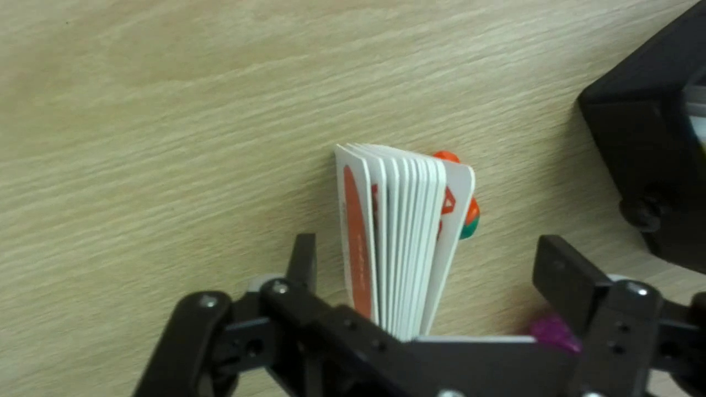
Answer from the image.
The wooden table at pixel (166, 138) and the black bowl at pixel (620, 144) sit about 26.3 cm from each other.
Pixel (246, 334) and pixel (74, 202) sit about 16.9 cm from each other.
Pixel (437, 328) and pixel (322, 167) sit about 13.3 cm from each other.
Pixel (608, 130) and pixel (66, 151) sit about 30.8 cm from each other.
